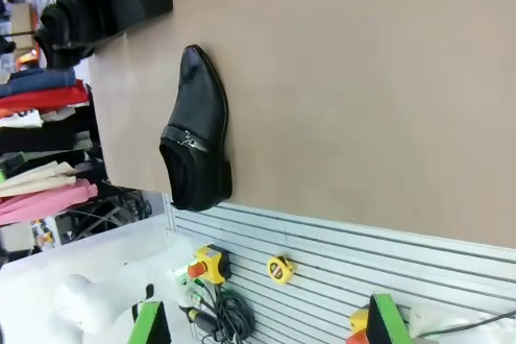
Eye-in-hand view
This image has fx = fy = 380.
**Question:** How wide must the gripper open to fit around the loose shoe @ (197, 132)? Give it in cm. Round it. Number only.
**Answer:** 10

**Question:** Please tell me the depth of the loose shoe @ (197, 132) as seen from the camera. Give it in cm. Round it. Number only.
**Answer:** 58

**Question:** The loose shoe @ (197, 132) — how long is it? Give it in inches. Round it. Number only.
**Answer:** 11

